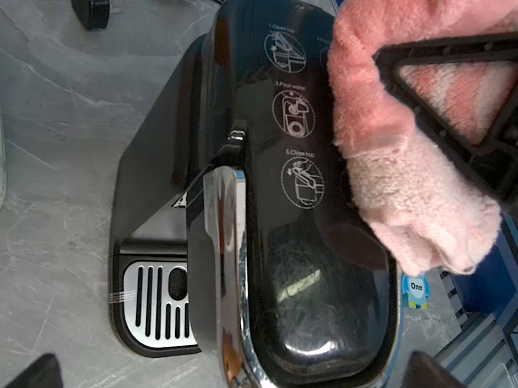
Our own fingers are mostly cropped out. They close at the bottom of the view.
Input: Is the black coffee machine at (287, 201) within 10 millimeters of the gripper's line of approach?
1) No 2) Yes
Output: 1)
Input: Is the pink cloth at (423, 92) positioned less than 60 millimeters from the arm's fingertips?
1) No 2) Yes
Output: 1)
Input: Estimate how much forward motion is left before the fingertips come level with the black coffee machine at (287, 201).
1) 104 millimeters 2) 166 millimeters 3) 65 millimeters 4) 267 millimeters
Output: 3)
